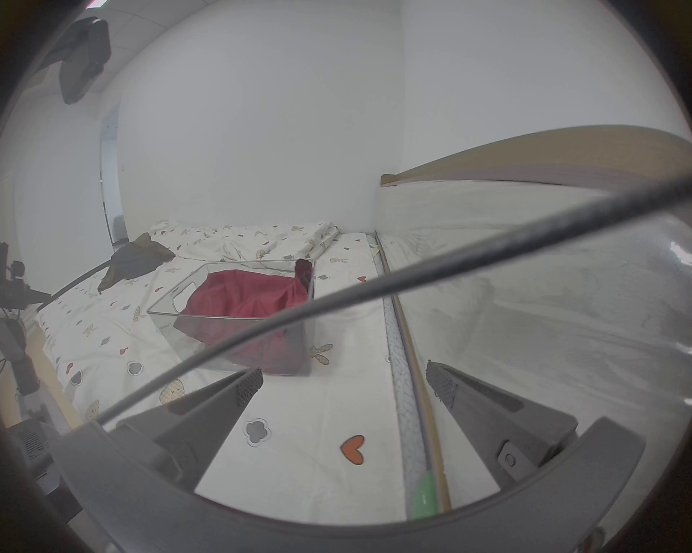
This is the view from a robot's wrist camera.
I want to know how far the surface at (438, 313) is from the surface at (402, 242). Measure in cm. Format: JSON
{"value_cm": 28.5}
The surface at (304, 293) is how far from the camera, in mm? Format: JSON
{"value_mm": 373}
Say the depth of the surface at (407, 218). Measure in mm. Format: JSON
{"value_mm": 440}
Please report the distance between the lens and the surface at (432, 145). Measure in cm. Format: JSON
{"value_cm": 58.3}
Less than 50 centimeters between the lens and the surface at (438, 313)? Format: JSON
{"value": true}
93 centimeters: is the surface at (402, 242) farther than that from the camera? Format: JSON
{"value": false}
